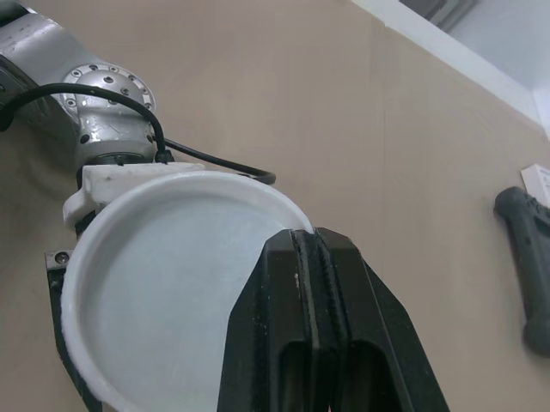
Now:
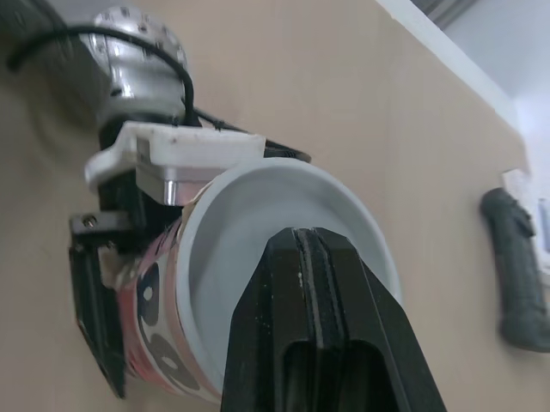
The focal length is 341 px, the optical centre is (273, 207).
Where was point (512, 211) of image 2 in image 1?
[530, 210]
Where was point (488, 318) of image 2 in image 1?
[510, 327]
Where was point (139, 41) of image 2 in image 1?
[102, 92]
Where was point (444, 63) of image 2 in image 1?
[447, 64]
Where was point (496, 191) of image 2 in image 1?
[510, 191]
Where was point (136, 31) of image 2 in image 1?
[101, 84]
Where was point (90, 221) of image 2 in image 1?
[62, 257]
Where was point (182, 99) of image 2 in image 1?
[149, 137]
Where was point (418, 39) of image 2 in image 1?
[416, 43]
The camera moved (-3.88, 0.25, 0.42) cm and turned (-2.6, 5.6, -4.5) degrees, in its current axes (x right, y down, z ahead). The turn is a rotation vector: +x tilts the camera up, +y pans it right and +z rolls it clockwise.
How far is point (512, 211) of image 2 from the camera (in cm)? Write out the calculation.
Same point in image 1: (530, 210)
Lens distortion: small
Without the rotation = (530, 210) rotated by (2.6, -5.6, 4.5) degrees = (481, 212)
Disparity in x = 481 - 512 = -31 px
Pixels from centre = 481 - 273 = 208 px
Depth = (focal length * move right - pixels from centre * move ahead) / disparity = (341 * (-3.88) - 208 * 0.42) / (-31) = (-1323.08 - 87.36) / (-31) = -1410.44 / (-31) = 45.5 cm
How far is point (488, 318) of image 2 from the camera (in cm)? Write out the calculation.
Same point in image 1: (510, 327)
Lens distortion: small
Without the rotation = (510, 327) rotated by (2.6, -5.6, 4.5) degrees = (452, 319)
Disparity in x = 452 - 488 = -36 px
Pixels from centre = 452 - 273 = 179 px
Depth = (focal length * move right - pixels from centre * move ahead) / disparity = (341 * (-3.88) - 179 * 0.42) / (-36) = (-1323.08 - 75.18) / (-36) = -1398.26 / (-36) = 38.8 cm
